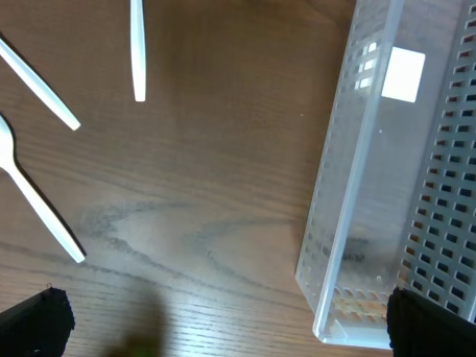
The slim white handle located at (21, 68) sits 27.8 centimetres from the gripper's fingertips.
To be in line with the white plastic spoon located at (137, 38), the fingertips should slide 7.3 centimetres to the left.
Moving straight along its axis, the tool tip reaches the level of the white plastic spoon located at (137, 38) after 23.9 centimetres.
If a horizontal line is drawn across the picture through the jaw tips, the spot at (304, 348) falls below it.
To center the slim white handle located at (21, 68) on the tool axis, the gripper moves 16.6 centimetres to the left and 3.9 centimetres up.
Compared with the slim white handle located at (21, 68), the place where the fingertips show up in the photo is lower.
